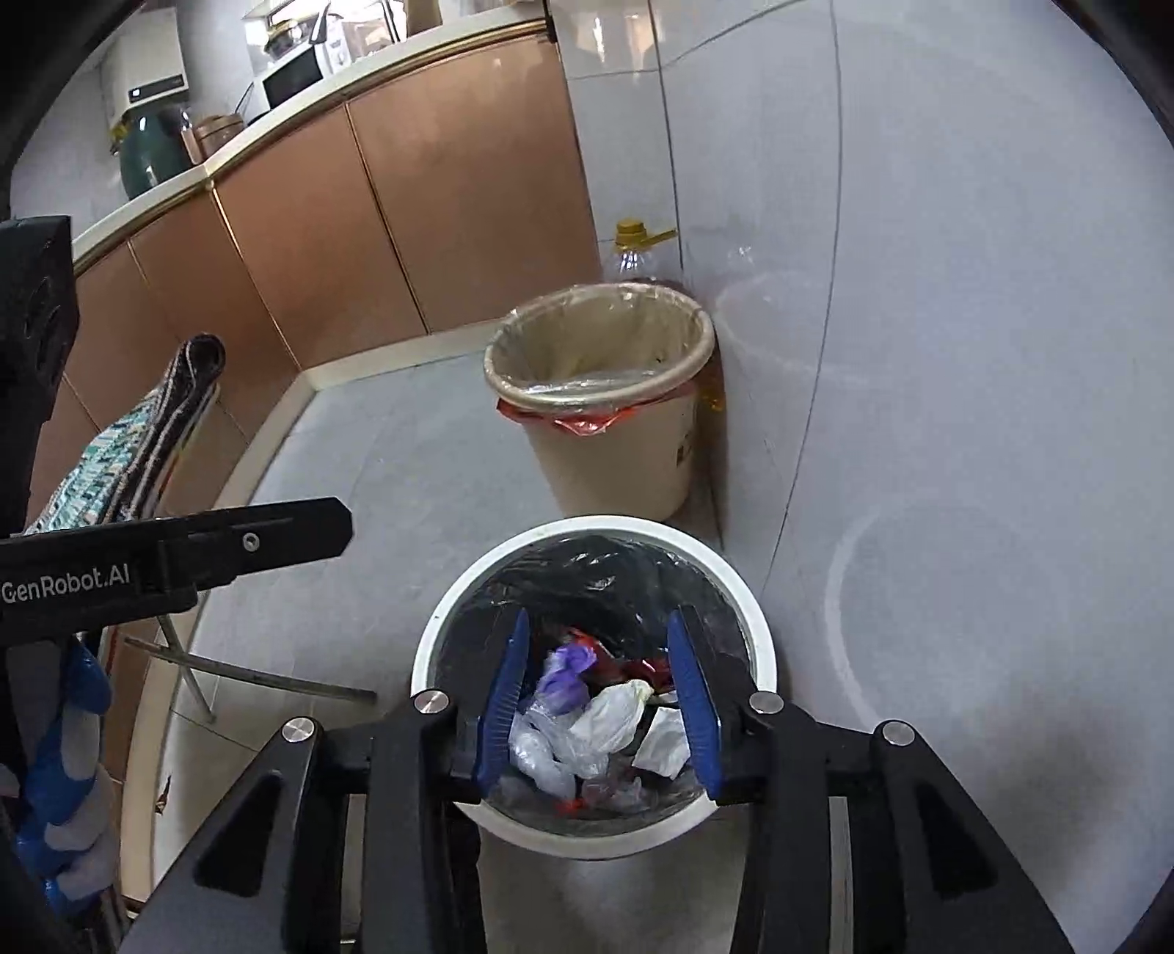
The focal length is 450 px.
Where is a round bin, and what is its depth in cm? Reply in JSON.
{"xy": [564, 343], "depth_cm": 61.2}
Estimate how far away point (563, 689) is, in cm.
33.4
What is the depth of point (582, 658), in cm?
36.0
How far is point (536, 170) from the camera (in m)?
0.706
